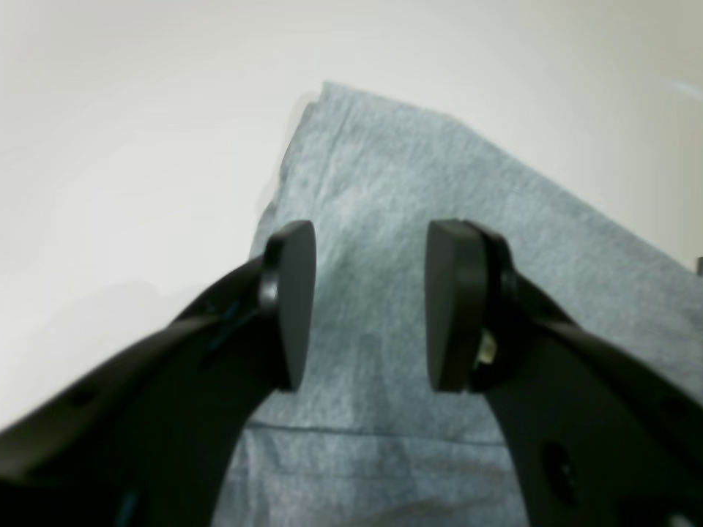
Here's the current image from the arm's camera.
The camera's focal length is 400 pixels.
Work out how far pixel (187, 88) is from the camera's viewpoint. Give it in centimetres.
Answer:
22.3 centimeters.
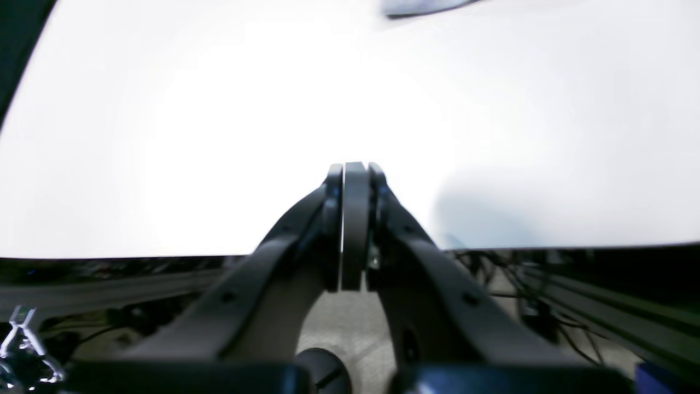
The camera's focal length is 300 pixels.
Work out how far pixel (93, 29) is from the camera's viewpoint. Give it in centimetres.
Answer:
32.6 centimeters.
